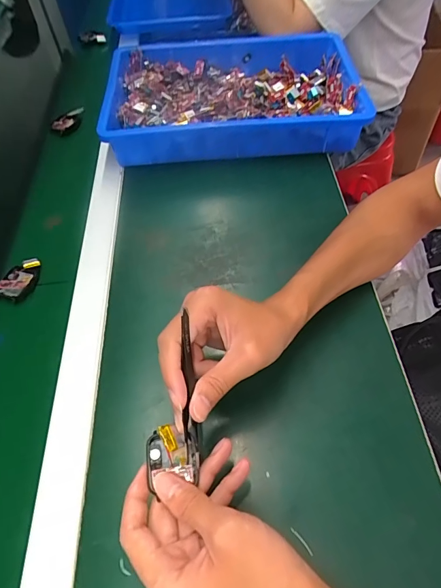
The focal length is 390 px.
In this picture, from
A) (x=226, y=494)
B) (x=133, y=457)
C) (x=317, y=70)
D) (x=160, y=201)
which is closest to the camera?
(x=226, y=494)

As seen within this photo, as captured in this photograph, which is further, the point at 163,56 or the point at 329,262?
the point at 163,56

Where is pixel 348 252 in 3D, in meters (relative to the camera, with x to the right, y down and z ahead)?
(0.127, -0.042, 0.386)

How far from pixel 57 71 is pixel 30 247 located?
1.362m

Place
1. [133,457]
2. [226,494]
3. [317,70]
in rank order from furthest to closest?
[317,70], [133,457], [226,494]

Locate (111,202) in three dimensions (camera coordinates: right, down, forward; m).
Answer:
(-0.148, -0.125, 0.528)

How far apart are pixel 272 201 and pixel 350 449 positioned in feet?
1.044

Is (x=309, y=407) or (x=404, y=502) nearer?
(x=404, y=502)

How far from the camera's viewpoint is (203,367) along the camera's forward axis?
317mm

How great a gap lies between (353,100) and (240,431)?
0.475m

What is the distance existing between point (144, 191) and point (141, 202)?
0.074 feet

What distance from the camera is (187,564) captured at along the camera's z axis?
0.237m

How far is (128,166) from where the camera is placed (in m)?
0.561

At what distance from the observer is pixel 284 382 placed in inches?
14.75

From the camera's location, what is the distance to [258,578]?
0.733 feet

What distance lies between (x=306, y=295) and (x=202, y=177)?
0.290 metres

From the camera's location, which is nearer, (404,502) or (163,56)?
(404,502)

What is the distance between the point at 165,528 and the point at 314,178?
1.467 feet

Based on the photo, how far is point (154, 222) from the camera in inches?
19.96

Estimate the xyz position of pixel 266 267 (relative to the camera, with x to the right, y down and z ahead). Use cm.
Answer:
(5.3, -3.0, 44.9)

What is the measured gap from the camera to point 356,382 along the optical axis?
14.68 inches

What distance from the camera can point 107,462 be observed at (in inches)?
13.42

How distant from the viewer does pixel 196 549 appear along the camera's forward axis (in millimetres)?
259
